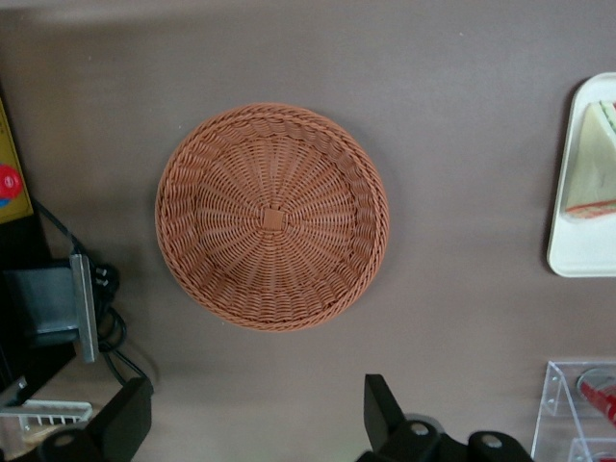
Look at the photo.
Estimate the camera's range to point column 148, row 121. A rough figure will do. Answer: around 0.49 m
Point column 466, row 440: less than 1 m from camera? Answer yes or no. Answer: yes
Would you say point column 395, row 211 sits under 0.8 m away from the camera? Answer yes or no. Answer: yes
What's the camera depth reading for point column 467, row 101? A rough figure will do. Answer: around 0.47 m
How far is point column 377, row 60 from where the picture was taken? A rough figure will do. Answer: around 0.47 m
